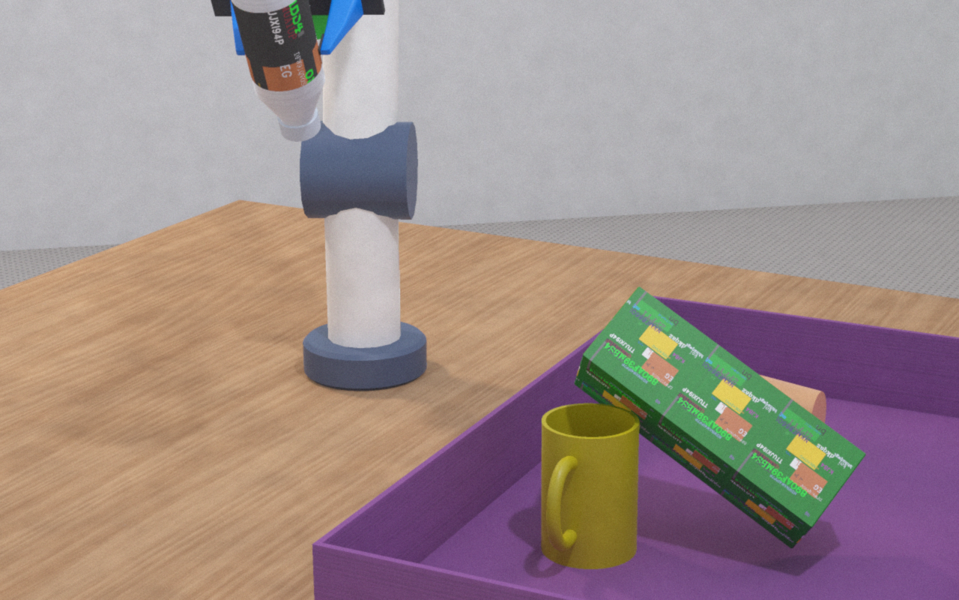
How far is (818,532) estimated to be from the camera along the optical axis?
1.36 metres

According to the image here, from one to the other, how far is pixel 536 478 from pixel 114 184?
3417 mm

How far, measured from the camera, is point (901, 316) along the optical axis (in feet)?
6.13

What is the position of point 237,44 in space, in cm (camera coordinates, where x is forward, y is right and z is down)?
(129.0, -17.3, -18.2)

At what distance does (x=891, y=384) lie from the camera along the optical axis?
1.60 meters

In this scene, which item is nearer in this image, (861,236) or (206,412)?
(206,412)

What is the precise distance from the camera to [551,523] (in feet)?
4.14

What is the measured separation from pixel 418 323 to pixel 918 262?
9.620ft

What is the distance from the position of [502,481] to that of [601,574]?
0.16 metres

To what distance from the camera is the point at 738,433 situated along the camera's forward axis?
1283 millimetres

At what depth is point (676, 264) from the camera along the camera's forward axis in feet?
6.74

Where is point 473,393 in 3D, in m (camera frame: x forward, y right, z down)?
(1.660, -0.006, 0.085)

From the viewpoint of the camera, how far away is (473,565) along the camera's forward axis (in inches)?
51.63

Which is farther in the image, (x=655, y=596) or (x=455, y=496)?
(x=455, y=496)

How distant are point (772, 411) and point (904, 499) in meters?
0.19

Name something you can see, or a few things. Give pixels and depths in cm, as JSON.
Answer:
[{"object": "bottle", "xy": [283, 61], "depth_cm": 125.7}, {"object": "mug", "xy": [590, 485], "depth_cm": 128.5}]

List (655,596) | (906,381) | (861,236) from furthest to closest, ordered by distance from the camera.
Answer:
(861,236) → (906,381) → (655,596)

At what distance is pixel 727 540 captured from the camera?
1350 mm
